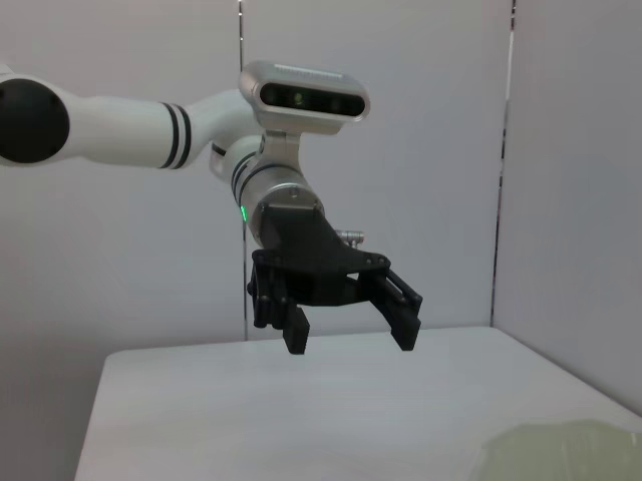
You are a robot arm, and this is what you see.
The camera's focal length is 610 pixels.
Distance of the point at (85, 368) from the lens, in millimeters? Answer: 866 millimeters
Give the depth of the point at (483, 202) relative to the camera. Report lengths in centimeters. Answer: 95.5 centimeters
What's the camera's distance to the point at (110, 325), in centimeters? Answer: 86.2 centimeters
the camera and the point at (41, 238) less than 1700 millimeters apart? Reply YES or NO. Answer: YES
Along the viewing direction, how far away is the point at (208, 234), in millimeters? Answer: 868 millimeters
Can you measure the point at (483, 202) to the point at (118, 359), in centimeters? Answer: 58.5 centimeters
